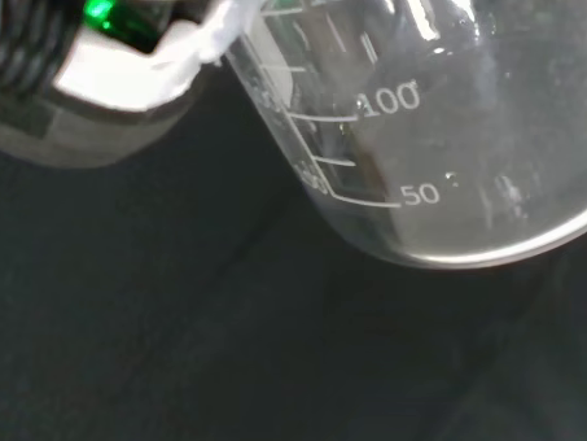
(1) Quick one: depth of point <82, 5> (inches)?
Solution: 5.0 in
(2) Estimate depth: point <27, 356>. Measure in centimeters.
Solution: 28.0 cm
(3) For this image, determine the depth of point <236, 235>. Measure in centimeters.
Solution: 31.9 cm
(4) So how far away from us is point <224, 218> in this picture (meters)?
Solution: 0.312 m
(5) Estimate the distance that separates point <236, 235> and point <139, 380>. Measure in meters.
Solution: 0.069 m
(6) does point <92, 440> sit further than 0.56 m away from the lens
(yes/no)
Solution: No
